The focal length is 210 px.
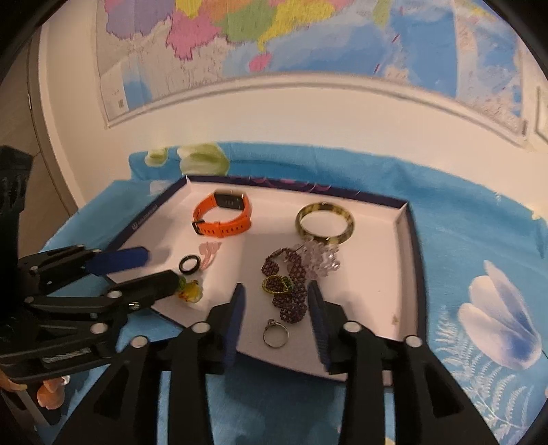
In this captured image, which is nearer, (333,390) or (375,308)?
(333,390)

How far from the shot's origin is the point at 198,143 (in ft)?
1.158

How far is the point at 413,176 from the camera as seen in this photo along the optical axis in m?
0.236

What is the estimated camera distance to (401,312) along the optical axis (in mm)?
138

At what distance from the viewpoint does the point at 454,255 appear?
0.168m

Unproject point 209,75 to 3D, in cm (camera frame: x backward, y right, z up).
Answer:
(-25.5, -10.7, 26.4)

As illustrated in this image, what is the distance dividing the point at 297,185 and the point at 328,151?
8.9cm

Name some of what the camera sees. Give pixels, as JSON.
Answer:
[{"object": "silver ring", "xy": [276, 334]}]

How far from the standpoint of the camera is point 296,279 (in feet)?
0.551

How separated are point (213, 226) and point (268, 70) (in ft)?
0.764

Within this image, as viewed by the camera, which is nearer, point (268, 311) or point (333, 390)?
point (333, 390)

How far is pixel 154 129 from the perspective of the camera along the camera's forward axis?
365 millimetres

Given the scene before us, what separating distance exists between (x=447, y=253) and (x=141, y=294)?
0.905ft

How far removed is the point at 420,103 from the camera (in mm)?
184

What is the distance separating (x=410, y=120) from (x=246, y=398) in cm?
34.3

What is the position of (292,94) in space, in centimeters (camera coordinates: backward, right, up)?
(-24.6, 2.4, 20.0)

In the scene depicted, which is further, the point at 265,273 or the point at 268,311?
the point at 265,273

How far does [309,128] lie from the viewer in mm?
273
